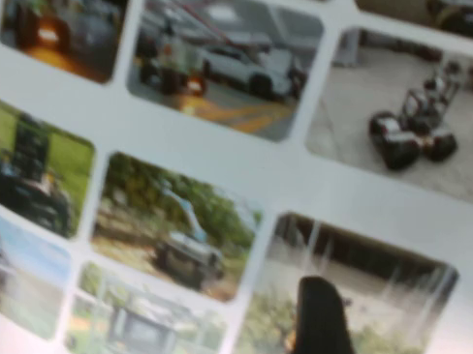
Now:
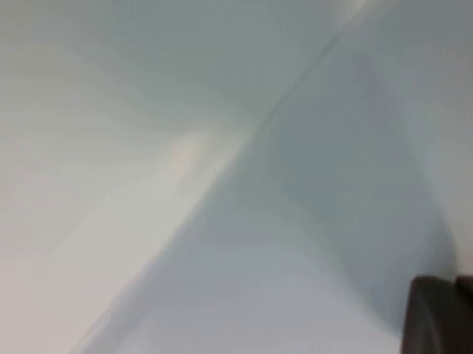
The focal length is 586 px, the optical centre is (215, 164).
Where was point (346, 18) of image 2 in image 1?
out of view
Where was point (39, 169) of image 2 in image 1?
out of view
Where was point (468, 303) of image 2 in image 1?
on the gripper
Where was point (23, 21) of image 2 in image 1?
out of view
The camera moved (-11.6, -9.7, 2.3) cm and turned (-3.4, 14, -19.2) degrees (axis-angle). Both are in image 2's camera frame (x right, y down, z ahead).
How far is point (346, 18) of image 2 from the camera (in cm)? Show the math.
In image 1: out of view, so can't triangulate
Depth by eye ≈ 14.5 cm
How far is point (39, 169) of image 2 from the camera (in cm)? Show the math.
In image 1: out of view, so can't triangulate
Depth by eye ≈ 16.0 cm
